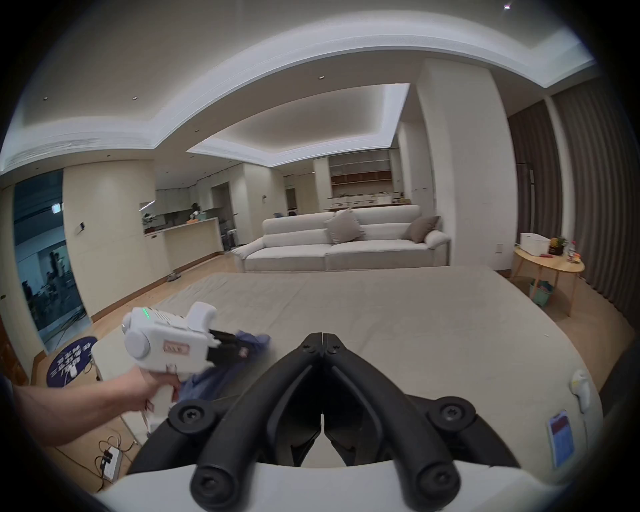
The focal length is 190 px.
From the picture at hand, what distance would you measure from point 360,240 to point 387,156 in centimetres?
407.2

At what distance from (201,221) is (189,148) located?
1.725 metres

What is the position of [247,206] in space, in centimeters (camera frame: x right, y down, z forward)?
(-201.8, -137.7, 492.2)

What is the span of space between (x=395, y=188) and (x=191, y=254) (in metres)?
5.761

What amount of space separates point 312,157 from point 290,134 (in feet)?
5.368

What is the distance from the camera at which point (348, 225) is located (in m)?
2.350

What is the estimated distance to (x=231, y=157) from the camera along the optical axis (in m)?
3.879

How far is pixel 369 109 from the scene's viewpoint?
2.800m

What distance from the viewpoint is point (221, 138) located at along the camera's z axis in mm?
3108

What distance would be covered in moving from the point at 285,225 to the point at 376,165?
12.863ft

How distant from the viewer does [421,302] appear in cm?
65.7

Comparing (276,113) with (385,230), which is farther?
(276,113)

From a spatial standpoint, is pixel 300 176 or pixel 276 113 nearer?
pixel 276 113

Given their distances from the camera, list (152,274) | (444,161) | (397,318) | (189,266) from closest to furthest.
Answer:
(397,318) → (444,161) → (152,274) → (189,266)

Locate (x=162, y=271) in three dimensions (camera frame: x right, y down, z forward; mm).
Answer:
(-2937, 283, 2746)

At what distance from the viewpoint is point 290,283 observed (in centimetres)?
103.5

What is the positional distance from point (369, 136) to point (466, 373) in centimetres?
555.1

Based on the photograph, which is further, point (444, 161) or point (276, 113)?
point (276, 113)

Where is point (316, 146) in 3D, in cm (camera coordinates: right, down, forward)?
(-9.5, -323.8, 500.0)

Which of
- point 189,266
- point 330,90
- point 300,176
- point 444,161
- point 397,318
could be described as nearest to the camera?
point 397,318

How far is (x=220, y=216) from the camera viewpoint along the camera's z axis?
18.312 ft

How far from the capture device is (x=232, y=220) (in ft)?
18.135

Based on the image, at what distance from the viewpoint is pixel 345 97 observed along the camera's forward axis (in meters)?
2.343
